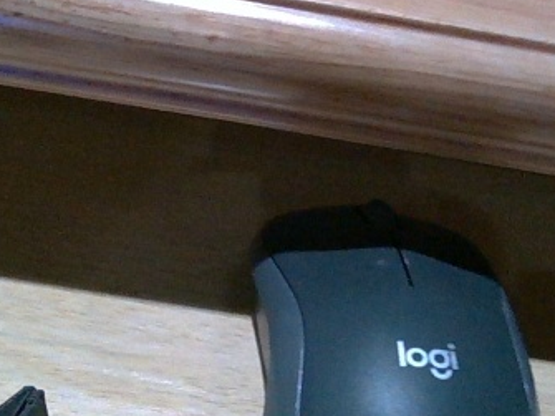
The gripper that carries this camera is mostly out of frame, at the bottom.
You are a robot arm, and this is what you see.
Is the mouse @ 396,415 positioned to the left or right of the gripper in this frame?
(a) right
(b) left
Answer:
a
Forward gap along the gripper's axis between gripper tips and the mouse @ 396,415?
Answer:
13mm
